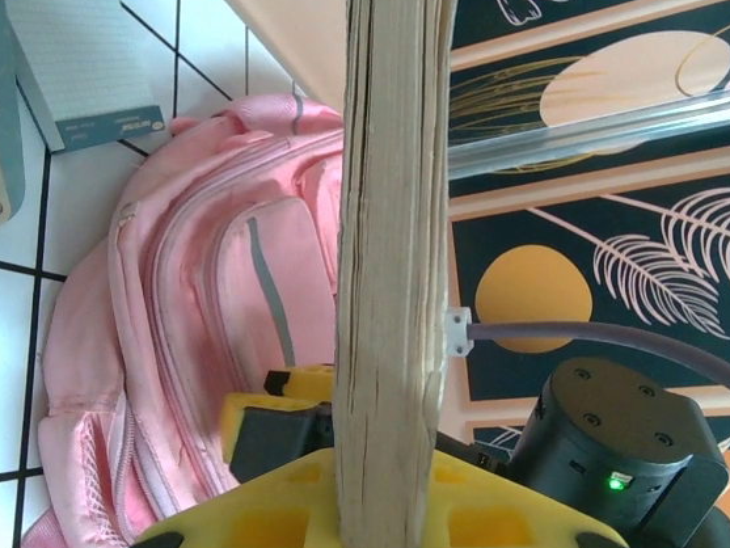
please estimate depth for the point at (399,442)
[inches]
2.6 in

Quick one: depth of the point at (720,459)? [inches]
7.4 in

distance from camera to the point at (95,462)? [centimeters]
24.2 cm

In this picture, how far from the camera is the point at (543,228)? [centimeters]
85.8 cm

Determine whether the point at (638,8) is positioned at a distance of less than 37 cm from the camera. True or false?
false

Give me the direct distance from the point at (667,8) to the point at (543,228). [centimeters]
35.0 cm

